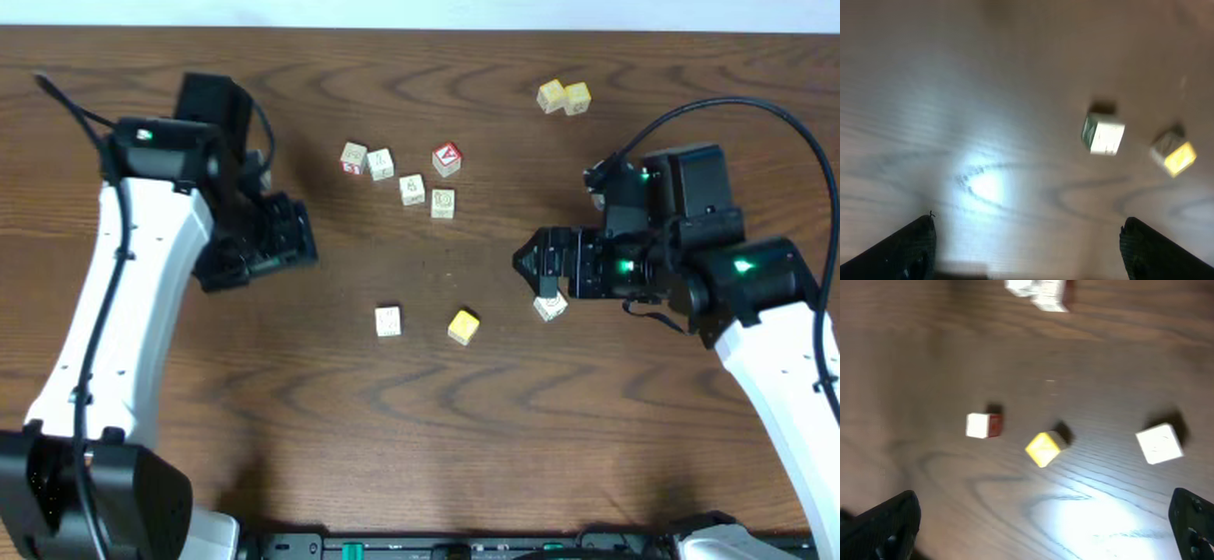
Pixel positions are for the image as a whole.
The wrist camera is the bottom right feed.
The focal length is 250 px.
tcp to the yellow block @ column 1043, row 448 along the approach axis, how far
Report lengths in cm. Number only.
17.0
If I wanted my jaws lined up with the yellow block @ column 1043, row 448, how far would I slide sideways in cm? Number only. Count right as positive.
0.4
